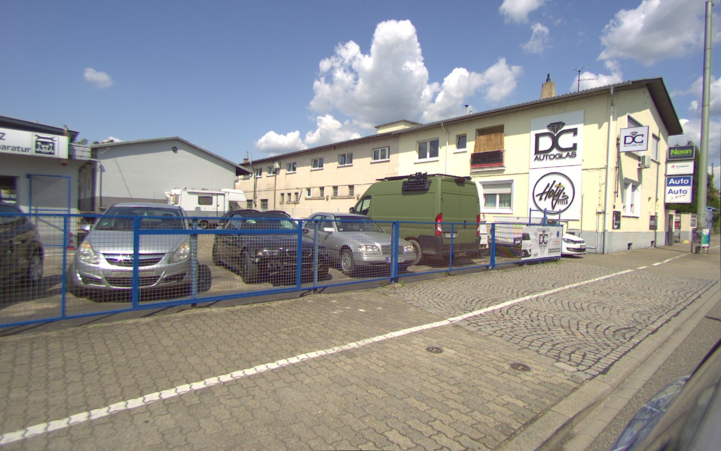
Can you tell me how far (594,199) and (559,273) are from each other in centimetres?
963

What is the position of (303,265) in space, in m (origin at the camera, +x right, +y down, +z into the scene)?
(-1.05, 0.84, 7.46)

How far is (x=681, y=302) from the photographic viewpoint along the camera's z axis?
7.01m

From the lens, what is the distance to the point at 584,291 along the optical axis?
7604mm

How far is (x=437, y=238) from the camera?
859 cm

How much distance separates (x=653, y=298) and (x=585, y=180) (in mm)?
12047

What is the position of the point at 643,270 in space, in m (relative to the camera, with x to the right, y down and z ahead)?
(8.75, 1.43, 11.35)

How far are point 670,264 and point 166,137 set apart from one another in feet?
108

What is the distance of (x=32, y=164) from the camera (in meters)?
11.0

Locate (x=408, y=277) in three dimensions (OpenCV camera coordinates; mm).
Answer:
(1212, 1244, 8488)

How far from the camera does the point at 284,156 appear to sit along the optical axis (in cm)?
3907

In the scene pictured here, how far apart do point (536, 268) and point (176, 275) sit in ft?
31.0

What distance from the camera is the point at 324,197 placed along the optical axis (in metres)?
33.4

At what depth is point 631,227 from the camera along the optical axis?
1834cm

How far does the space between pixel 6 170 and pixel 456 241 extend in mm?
12751

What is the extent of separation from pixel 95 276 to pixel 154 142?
1191 inches

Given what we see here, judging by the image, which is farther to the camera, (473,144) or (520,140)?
(473,144)

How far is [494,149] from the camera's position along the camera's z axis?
68.4 ft

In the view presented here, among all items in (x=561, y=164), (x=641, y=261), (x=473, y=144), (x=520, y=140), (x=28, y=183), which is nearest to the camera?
(x=28, y=183)

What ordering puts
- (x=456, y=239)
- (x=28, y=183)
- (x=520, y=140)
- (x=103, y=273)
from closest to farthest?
(x=103, y=273)
(x=456, y=239)
(x=28, y=183)
(x=520, y=140)

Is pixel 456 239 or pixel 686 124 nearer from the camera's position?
pixel 456 239

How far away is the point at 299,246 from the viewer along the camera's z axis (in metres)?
6.06

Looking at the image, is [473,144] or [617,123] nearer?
[617,123]
